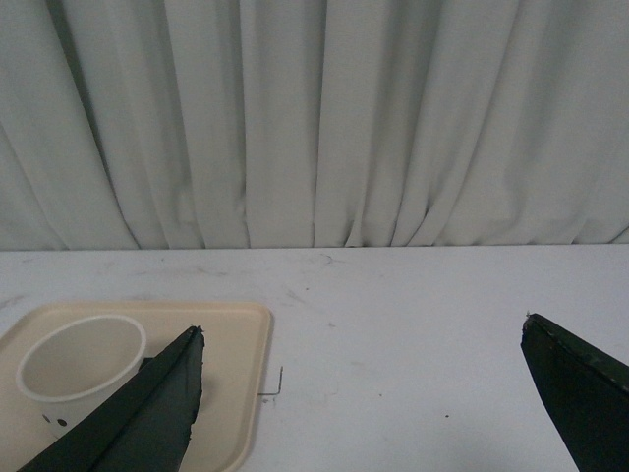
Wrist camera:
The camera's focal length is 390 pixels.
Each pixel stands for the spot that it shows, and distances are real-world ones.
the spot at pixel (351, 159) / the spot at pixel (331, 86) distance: 0.097 meters
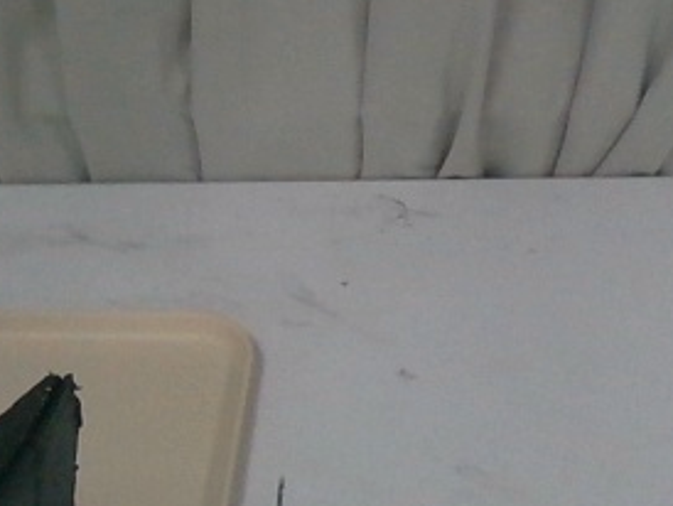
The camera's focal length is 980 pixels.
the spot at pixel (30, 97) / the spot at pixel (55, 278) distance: 0.111 meters
